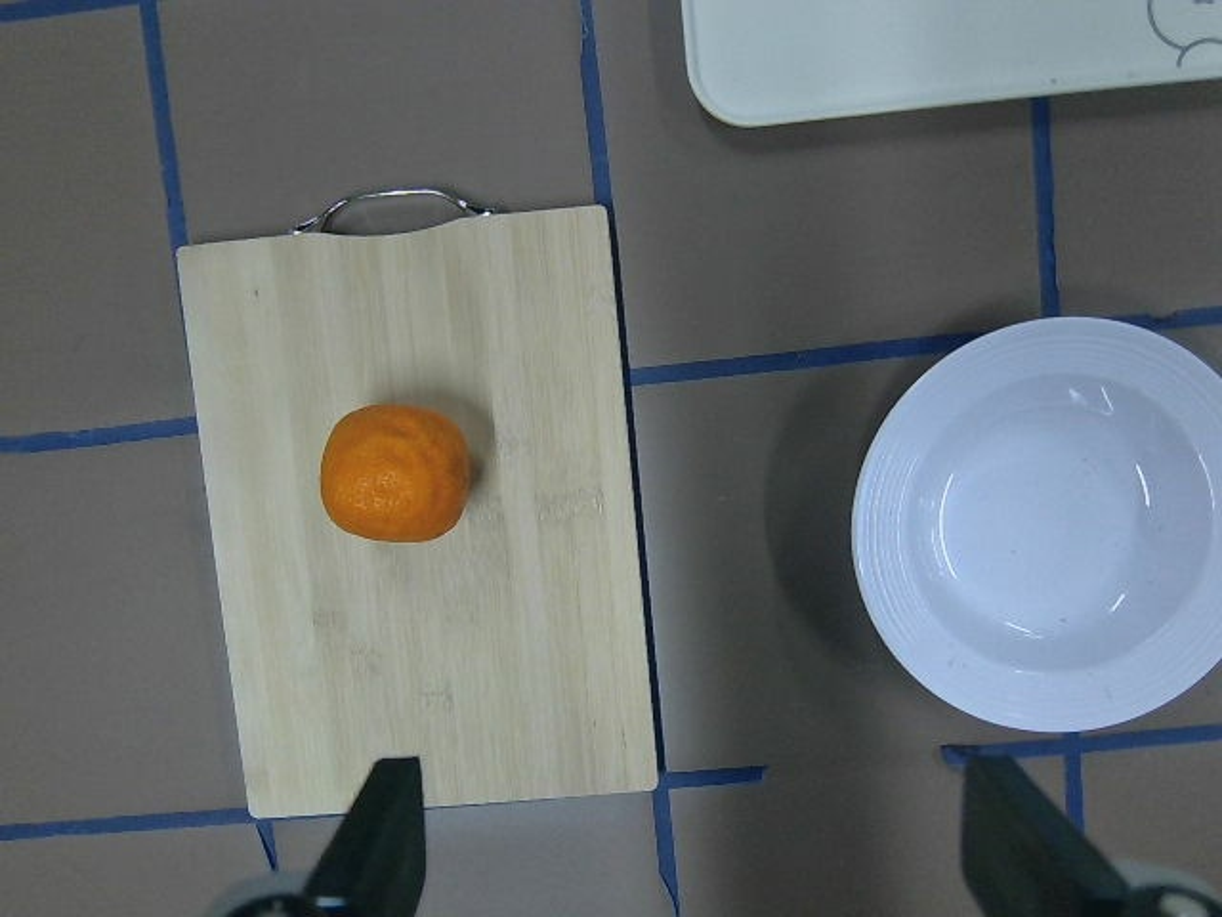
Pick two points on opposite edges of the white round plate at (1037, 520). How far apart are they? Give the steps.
Real span ≈ 22.1 cm
Opposite edges: (1036, 321), (1036, 730)
Span in the image = 730 - 321 = 409 px
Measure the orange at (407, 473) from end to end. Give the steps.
Real span ≈ 7.3 cm
Opposite edges: (321, 473), (468, 473)
Span in the image = 468 - 321 = 147 px
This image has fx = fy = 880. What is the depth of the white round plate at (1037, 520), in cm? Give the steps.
Depth = focal length × real span / span in the image = 880 × 22.1 / 409 = 47.6 cm
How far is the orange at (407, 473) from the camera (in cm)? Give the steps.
Depth = focal length × real span / span in the image = 880 × 7.3 / 147 = 43.7 cm
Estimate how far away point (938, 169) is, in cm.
48.1
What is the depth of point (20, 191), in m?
0.49
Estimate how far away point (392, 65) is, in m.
0.48
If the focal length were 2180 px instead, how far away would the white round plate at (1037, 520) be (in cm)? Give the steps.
Depth = focal length × real span / span in the image = 2180 × 22.1 / 409 = 117.8 cm
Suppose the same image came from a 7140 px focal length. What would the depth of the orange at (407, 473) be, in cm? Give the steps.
Depth = focal length × real span / span in the image = 7140 × 7.3 / 147 = 354.6 cm
